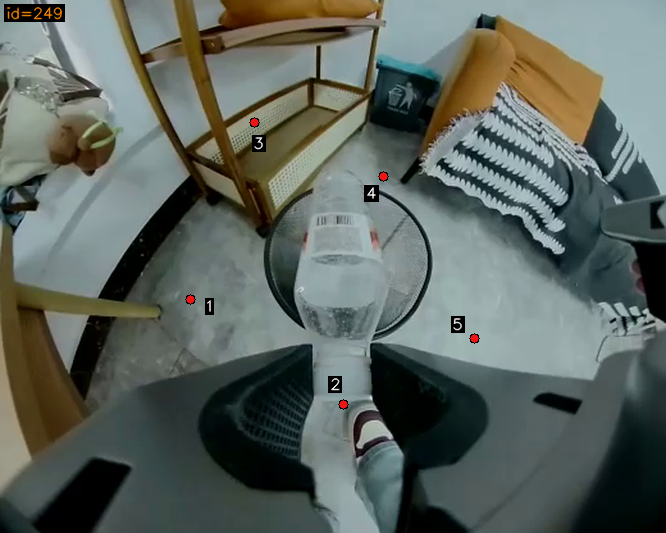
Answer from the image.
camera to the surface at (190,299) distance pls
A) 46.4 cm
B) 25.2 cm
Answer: A
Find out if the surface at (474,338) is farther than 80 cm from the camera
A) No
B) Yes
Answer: A
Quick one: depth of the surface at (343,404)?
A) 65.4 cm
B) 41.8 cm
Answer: B
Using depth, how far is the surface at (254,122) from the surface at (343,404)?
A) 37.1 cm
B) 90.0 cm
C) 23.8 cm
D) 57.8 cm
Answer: B
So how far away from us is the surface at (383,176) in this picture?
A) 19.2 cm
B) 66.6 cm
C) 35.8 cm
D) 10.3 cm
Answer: B
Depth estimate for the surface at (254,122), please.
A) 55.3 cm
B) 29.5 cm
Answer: A
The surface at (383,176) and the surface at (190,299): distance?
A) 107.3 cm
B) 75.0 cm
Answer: B
